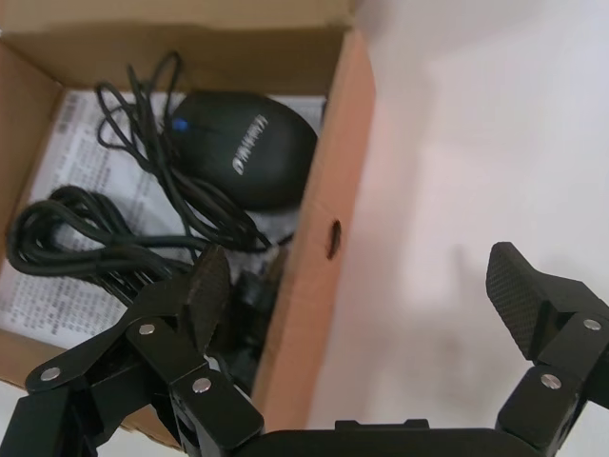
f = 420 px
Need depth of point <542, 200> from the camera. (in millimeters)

186 mm

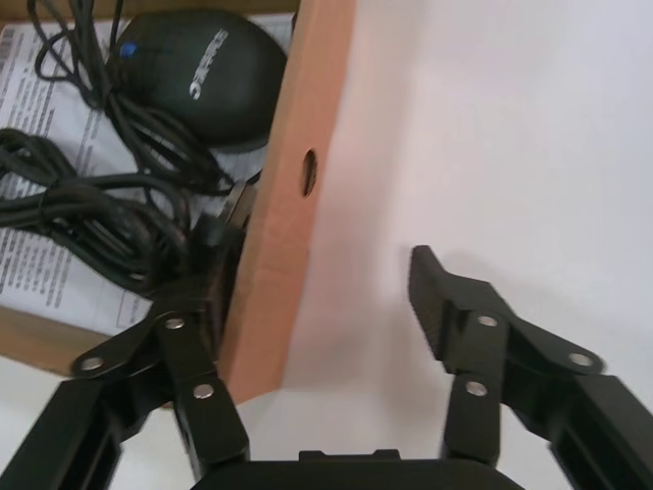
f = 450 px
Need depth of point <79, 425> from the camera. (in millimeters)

78 mm

